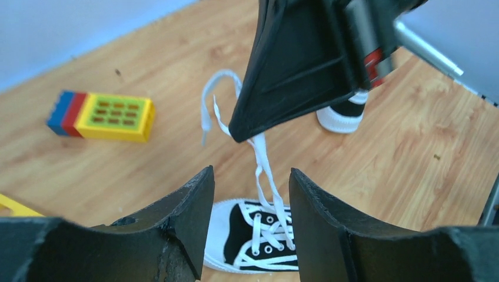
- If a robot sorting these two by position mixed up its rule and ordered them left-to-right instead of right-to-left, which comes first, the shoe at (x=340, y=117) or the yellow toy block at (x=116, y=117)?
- the yellow toy block
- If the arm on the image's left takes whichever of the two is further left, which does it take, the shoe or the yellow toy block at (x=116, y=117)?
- the yellow toy block
